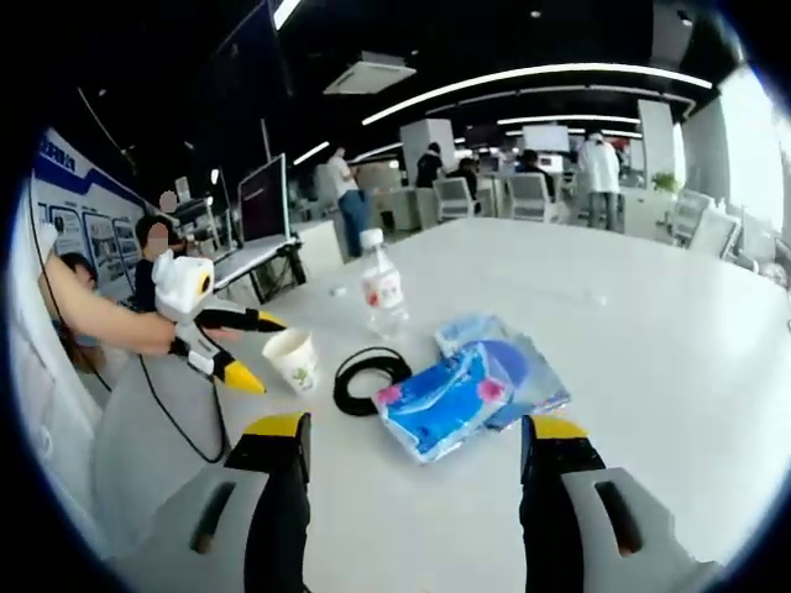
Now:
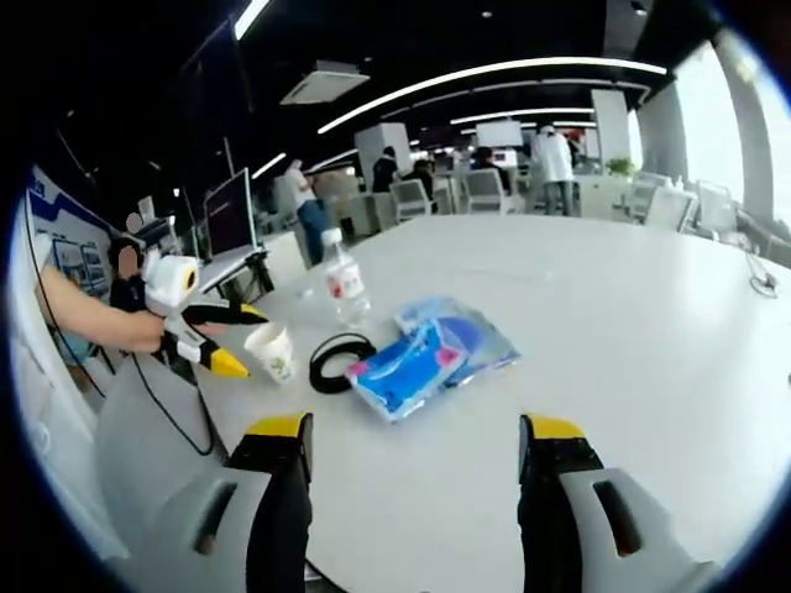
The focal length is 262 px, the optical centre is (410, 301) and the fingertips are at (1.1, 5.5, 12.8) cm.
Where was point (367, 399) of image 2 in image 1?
[398, 436]
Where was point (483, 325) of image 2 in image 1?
[532, 354]
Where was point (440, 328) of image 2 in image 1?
[486, 357]
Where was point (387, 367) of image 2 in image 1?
[424, 401]
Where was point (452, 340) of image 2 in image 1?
[498, 371]
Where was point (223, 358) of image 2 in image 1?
[237, 372]
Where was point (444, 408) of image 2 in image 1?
[484, 451]
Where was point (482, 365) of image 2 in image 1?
[529, 405]
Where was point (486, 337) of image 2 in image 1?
[534, 370]
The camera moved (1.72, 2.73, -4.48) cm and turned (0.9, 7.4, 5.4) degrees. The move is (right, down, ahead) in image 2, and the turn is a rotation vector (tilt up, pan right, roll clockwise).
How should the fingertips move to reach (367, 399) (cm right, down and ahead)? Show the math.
Match in image 1: (398, 436)
Lens distortion: too large to triangulate
Depth: about 26.6 cm
Right of the camera: about -4.6 cm
Down from the camera: about 10.6 cm
From the fingertips = (right, down, depth) - fingertips = (-4.6, 10.6, 26.6) - (1.1, 5.5, 12.8) = (-5.7, 5.1, 13.8) cm
Between the fingers? no
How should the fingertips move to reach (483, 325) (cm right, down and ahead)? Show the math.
Match in image 1: (532, 354)
Lens distortion: too large to triangulate
Depth: about 37.5 cm
Right of the camera: about 10.8 cm
Down from the camera: about 3.5 cm
From the fingertips = (right, down, depth) - fingertips = (10.8, 3.5, 37.5) - (1.1, 5.5, 12.8) = (9.7, -2.0, 24.7) cm
Between the fingers? no
